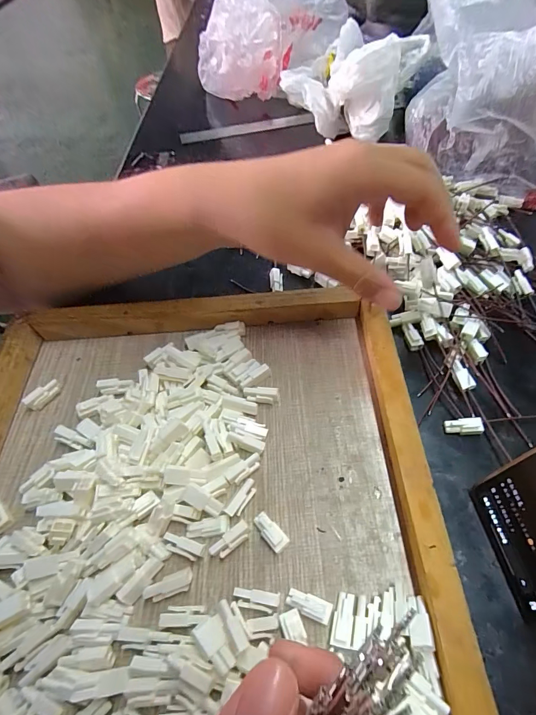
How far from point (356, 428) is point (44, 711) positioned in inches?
8.63

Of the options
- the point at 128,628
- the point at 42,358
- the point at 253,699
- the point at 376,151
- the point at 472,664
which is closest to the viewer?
the point at 253,699

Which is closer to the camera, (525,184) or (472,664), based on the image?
(472,664)

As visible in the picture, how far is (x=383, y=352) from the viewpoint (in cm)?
25.8

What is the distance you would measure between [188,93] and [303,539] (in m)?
1.527

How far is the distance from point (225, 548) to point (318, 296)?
200mm

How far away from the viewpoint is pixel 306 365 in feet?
0.919

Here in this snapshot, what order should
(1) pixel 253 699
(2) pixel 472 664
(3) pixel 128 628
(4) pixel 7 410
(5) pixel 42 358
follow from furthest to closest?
(5) pixel 42 358
(4) pixel 7 410
(3) pixel 128 628
(2) pixel 472 664
(1) pixel 253 699

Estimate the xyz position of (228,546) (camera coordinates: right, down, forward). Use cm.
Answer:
(-2.1, 11.2, 19.6)

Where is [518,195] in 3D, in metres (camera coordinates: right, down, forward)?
(0.281, -0.174, 0.381)

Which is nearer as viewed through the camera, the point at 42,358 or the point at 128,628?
the point at 128,628

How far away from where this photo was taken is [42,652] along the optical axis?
178mm

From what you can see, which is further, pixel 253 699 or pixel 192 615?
pixel 192 615

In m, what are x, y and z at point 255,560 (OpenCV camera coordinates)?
(-0.005, 0.122, 0.197)

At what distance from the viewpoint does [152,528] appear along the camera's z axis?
0.209 meters

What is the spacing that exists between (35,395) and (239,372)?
0.481 feet

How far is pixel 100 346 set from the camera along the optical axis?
31.7 cm

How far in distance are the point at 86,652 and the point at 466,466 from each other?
24.2cm

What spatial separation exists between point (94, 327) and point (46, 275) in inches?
2.36

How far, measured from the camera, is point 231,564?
19.7 centimetres

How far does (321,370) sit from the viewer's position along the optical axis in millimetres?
276

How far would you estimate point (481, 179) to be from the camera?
0.385 m

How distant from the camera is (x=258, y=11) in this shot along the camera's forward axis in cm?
54.0
